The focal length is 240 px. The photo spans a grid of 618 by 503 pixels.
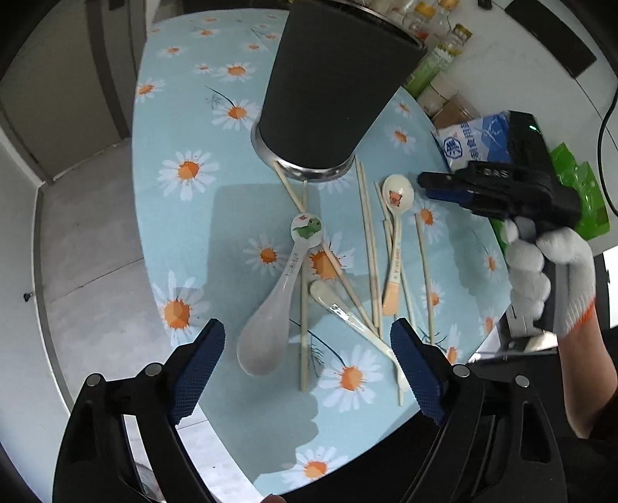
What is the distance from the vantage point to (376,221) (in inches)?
9.67

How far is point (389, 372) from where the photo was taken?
0.669 ft

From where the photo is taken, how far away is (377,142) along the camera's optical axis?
28.6cm

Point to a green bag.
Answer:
(579, 193)

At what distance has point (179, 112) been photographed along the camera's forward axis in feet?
0.698

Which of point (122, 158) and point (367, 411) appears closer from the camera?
point (367, 411)

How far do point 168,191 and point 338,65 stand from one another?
0.177 m

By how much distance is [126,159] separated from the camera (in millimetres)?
988

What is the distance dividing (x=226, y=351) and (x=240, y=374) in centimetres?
2.1

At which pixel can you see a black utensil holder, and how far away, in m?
[331,89], 0.137 m

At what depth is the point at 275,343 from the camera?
16.8cm

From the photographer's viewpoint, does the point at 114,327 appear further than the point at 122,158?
No

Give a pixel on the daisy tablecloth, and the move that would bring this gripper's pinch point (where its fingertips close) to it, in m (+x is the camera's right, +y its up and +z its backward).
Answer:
[185, 216], offset (-0.110, 0.072, -0.057)

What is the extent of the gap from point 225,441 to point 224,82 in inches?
15.95

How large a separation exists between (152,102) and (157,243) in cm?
20.2

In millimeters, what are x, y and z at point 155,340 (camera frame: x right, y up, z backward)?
(-691, -362, -856)

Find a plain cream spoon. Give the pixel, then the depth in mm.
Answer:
[347, 313], 204 mm

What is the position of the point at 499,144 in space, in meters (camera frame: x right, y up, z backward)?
(0.307, 0.187, -0.264)

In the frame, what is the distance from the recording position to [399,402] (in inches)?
7.77

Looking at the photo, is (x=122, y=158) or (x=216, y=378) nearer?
(x=216, y=378)

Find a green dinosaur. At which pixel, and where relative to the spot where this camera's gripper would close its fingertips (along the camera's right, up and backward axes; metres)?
(308, 228), offset (-0.001, 0.061, -0.073)

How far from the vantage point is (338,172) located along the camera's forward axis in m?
0.243
